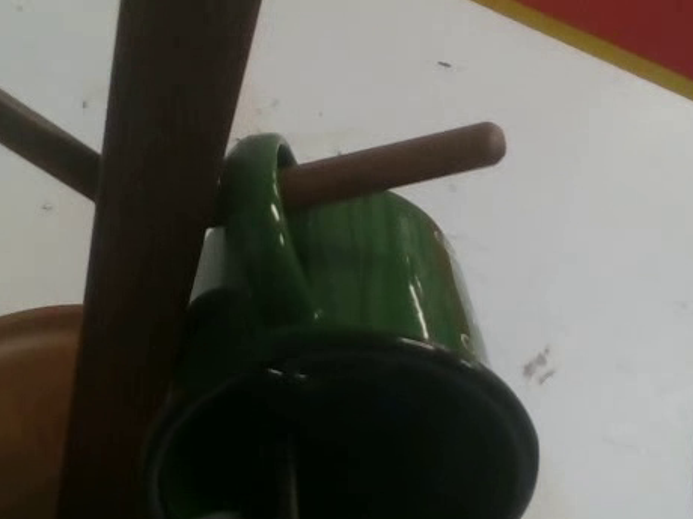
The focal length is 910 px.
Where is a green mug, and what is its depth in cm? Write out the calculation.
Pixel: (335, 345)
Edges: (186, 326), (530, 421)
Apparent size = sqrt((530 - 186)^2 + (421 - 326)^2) = 357 px
Real size ≈ 8.1 cm
Distance from the camera = focal length * real size / apparent size = 910 * 8.1 / 357 = 20.6 cm
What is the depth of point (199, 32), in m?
0.159
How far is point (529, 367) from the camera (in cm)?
39.4
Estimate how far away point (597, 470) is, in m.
0.364
